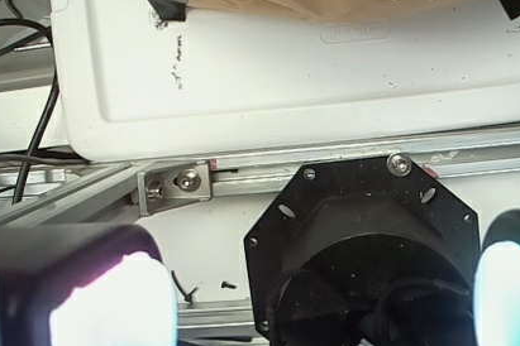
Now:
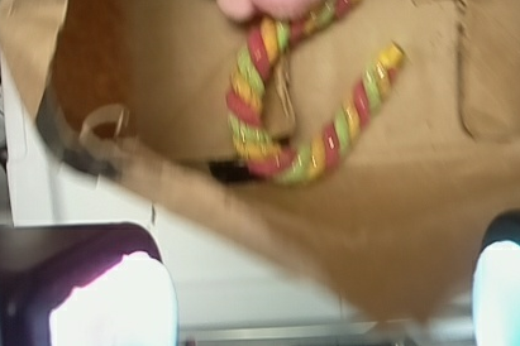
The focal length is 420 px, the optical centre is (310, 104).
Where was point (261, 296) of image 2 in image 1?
[274, 116]
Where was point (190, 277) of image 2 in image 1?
[213, 102]
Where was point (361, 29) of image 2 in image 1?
out of view
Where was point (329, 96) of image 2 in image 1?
out of view
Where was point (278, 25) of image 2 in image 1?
out of view
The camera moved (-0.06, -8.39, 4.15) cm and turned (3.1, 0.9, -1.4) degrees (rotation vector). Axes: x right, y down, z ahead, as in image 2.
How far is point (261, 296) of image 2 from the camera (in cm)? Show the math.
In image 1: (274, 116)
Lens distortion: small
Corrected for the turn = (274, 116) rotated by (-3.1, -0.9, 1.4) degrees = (267, 138)
Parallax in y = 138 - 296 = -158 px
Pixels from centre = 138 - 104 = 34 px
Depth = (focal length * move down - pixels from centre * move ahead) / parallax = (420 * (-8.39) - 34 * 4.15) / (-158) = (-3523.8 - 141.1) / (-158) = -3664.9 / (-158) = 23.2 cm
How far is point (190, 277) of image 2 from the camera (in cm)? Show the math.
In image 1: (213, 102)
Lens distortion: small
Corrected for the turn = (213, 102) rotated by (-3.1, -0.9, 1.4) degrees = (206, 122)
Parallax in y = 122 - 277 = -155 px
Pixels from centre = 122 - 104 = 18 px
Depth = (focal length * move down - pixels from centre * move ahead) / parallax = (420 * (-8.39) - 18 * 4.15) / (-155) = (-3523.8 - 74.7) / (-155) = -3598.5 / (-155) = 23.2 cm
